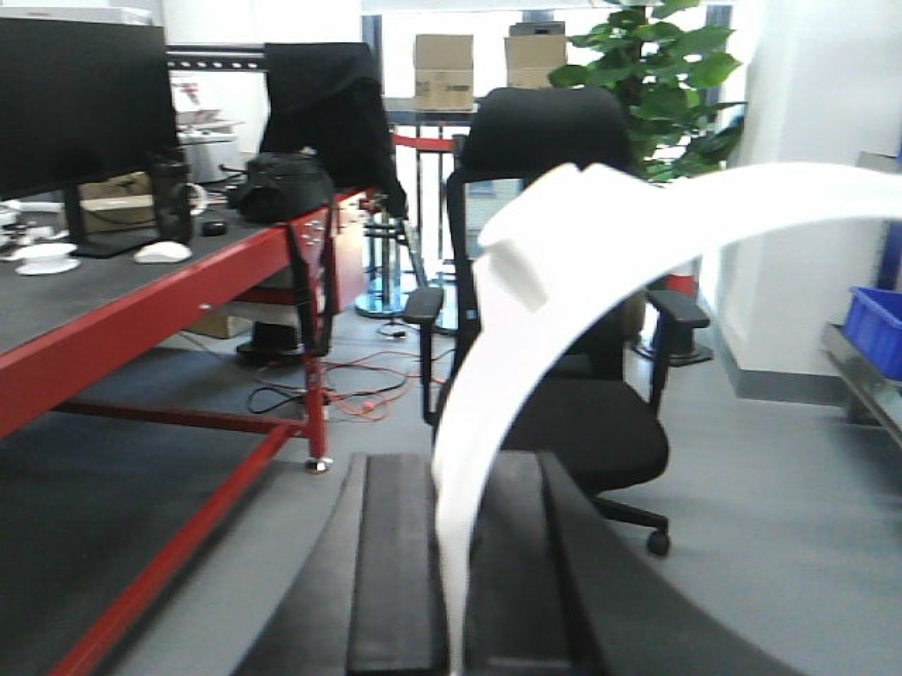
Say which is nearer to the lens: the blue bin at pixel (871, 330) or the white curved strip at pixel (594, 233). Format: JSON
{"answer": "white curved strip"}
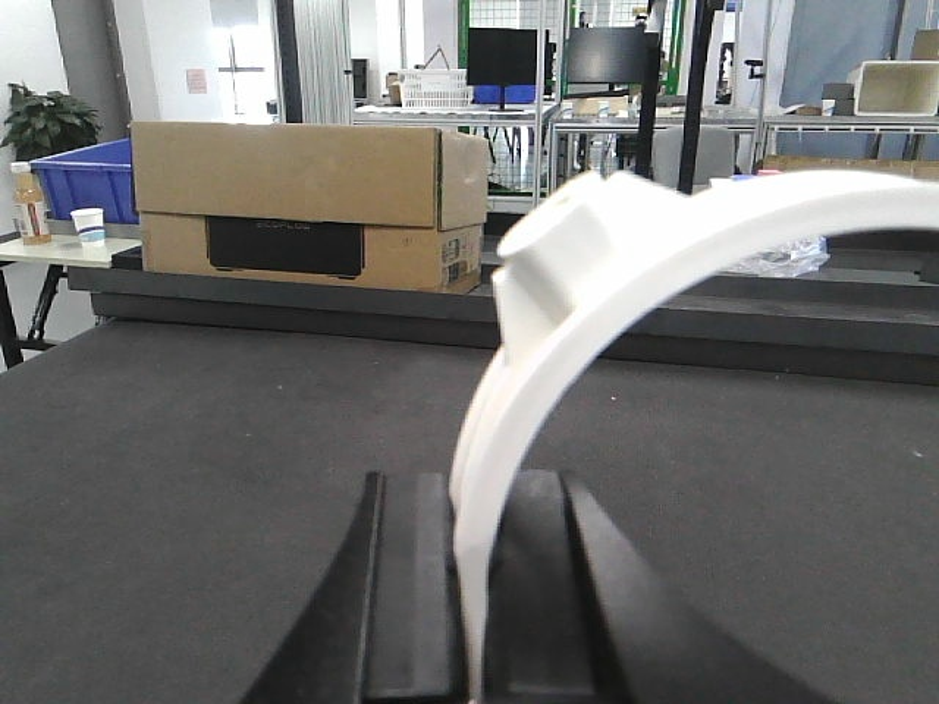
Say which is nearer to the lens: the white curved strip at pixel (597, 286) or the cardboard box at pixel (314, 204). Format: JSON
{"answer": "white curved strip"}
